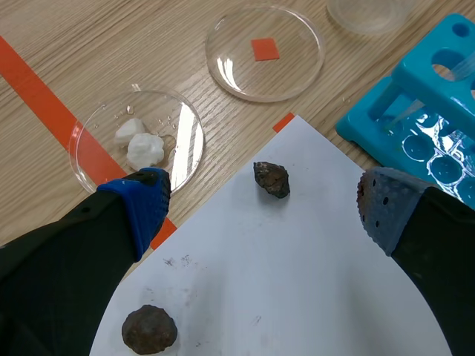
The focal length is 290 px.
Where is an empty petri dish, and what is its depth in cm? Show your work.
Location: (265, 52)
Edges: (205, 53), (323, 53)
Span in pixels = 323 - 205 = 118 px
True span: about 9.4 cm
Distance = focal length * true span / span in pixels = 290 * 9.4 / 118 = 23.1 cm
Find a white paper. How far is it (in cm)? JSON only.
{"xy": [297, 297], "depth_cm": 17.5}
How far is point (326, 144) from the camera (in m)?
0.21
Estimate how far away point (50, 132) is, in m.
0.21
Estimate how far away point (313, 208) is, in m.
0.19
